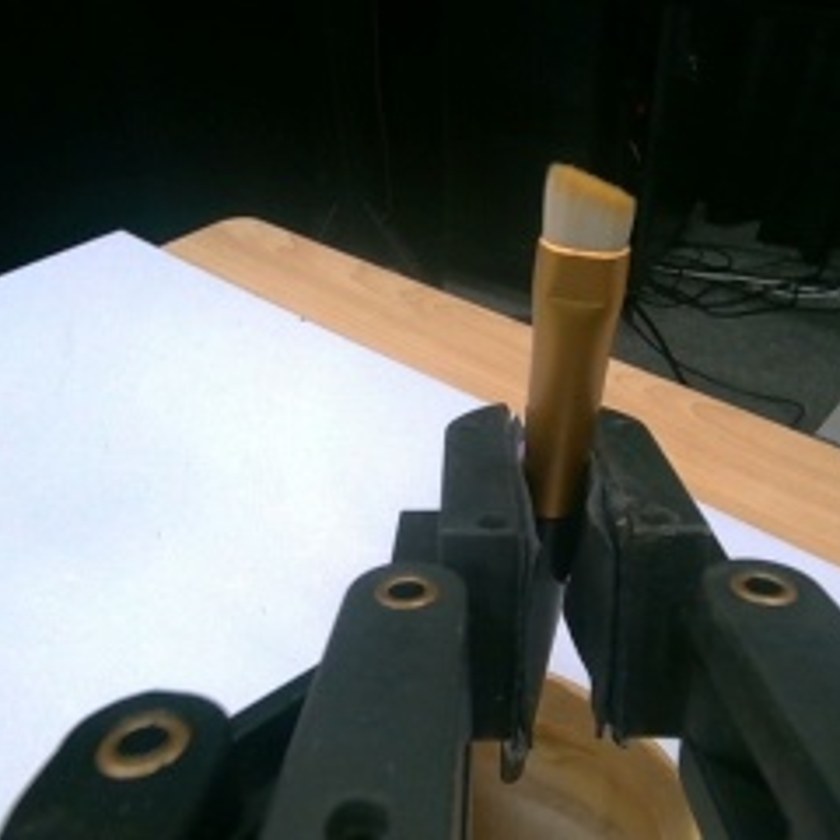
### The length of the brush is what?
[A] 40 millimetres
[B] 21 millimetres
[A]

